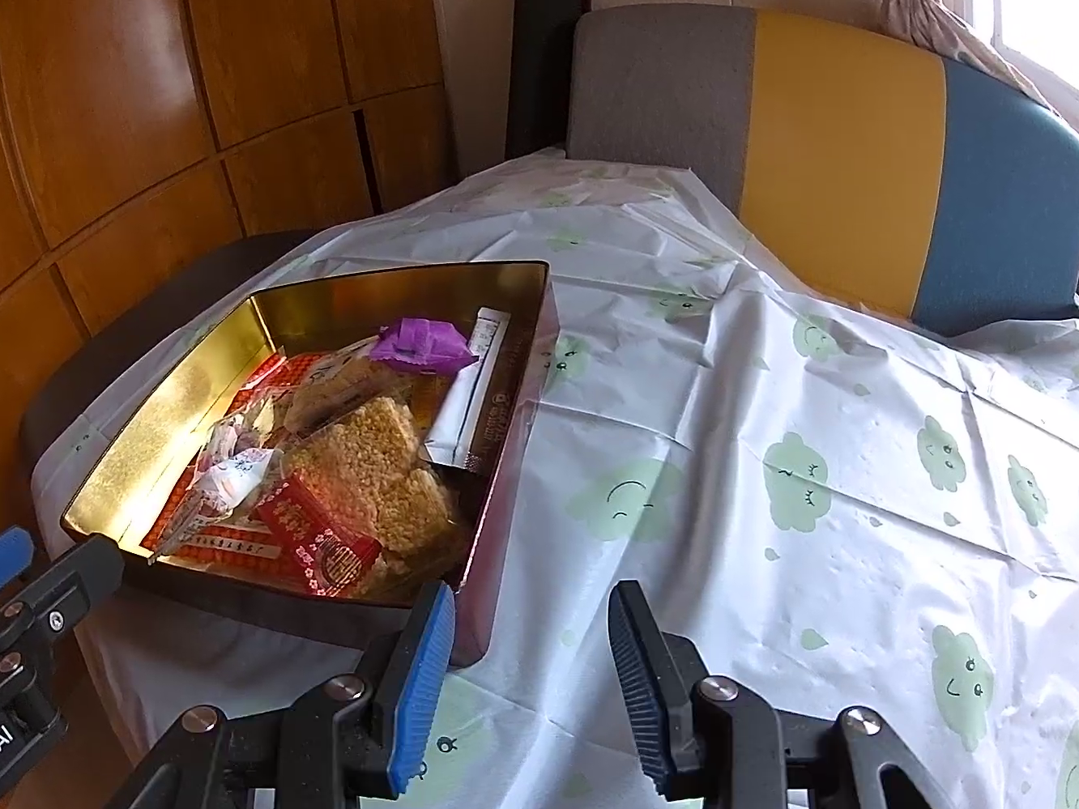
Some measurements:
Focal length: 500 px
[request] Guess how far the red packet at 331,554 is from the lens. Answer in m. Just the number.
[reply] 0.188
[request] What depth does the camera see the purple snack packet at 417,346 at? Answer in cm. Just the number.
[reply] 25.5
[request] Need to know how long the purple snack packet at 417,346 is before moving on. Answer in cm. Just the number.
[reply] 4.9
